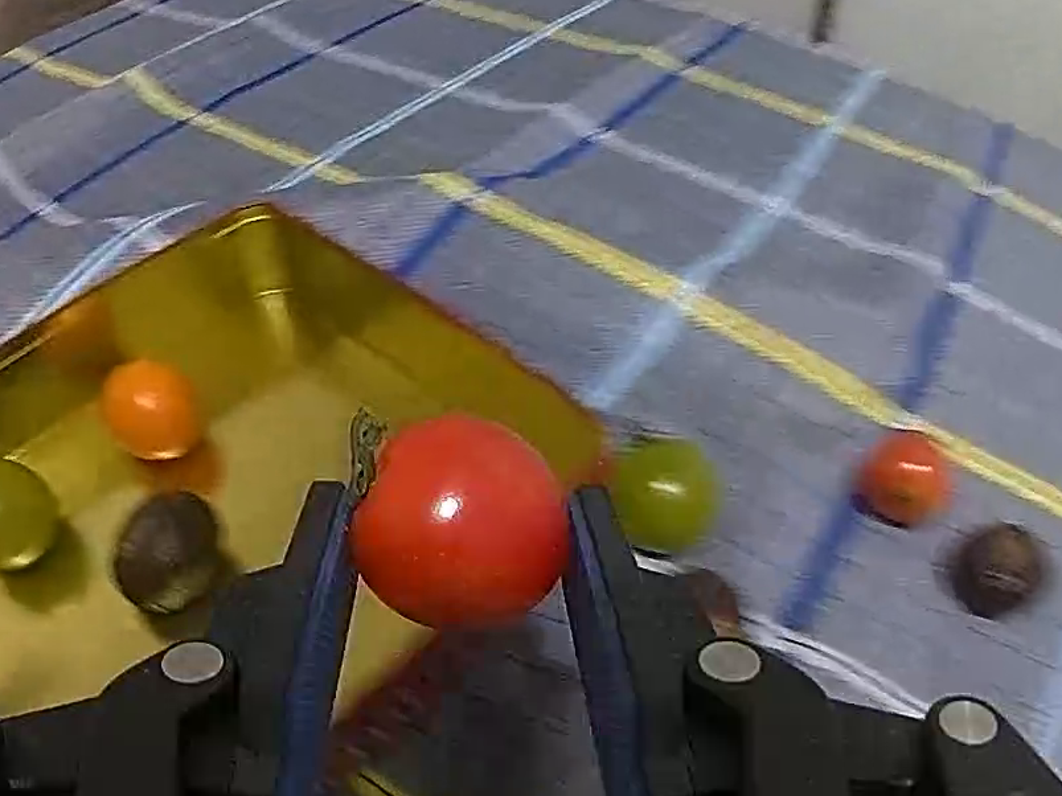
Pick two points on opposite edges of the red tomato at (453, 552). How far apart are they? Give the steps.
Real span ≈ 2.9 cm
Opposite edges: (422, 624), (508, 429)
Apparent span = √((508 − 422)² + (624 − 429)²) = 213 px
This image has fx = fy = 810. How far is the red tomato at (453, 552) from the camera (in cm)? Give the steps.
Depth = focal length × real span / apparent span = 810 × 2.9 / 213 = 11.0 cm
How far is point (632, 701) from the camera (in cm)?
7.3
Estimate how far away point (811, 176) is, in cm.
40.6
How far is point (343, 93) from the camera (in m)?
0.477
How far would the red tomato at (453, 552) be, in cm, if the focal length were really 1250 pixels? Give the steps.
Depth = focal length × real span / apparent span = 1250 × 2.9 / 213 = 17.0 cm
